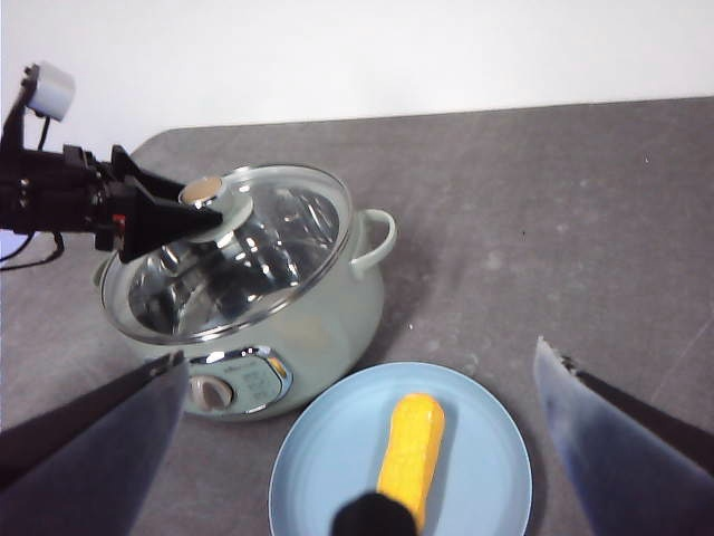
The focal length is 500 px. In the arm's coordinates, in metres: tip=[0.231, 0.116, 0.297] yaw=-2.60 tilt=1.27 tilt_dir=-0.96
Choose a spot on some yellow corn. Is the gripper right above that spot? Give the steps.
Yellow corn: pixel (417, 415)
Going straight down, the gripper lands: below the picture
Offset right in the picture: about -0.009 m
Offset up in the picture: about 0.144 m
Picture right, in the arm's axes = (cos(yaw), sin(yaw)) = (cos(-2.60), sin(-2.60)) = (-0.857, -0.516)
Picture up, in the arm's axes = (-sin(yaw), cos(yaw)) = (0.516, -0.857)
Move = offset right * picture right + offset up * picture up = -0.009 * (-0.857, -0.516) + 0.144 * (0.516, -0.857) = (0.082, -0.119) m
Goal = tip + move = (0.231, 0.116) + (0.082, -0.119) = (0.313, -0.003) m
Distance to move = sqrt(0.082^2 + (-0.119)^2) = 0.145 m
Lined up (within 0.02 m)? 0.145 >= 0.02, so no
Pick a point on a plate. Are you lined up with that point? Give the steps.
Plate: pixel (328, 462)
Going straight down, the gripper lands: below the picture
Offset right in the picture: about -0.090 m
Offset up in the picture: about 0.136 m
Picture right, in the arm's axes = (cos(yaw), sin(yaw)) = (cos(-2.60), sin(-2.60)) = (-0.857, -0.516)
Picture up, in the arm's axes = (-sin(yaw), cos(yaw)) = (0.516, -0.857)
Move = offset right * picture right + offset up * picture up = -0.090 * (-0.857, -0.516) + 0.136 * (0.516, -0.857) = (0.147, -0.070) m
Goal = tip + move = (0.231, 0.116) + (0.147, -0.070) = (0.378, 0.046) m
Distance to move = sqrt(0.147^2 + (-0.070)^2) = 0.163 m
Lined up (within 0.02 m)? 0.163 >= 0.02, so no
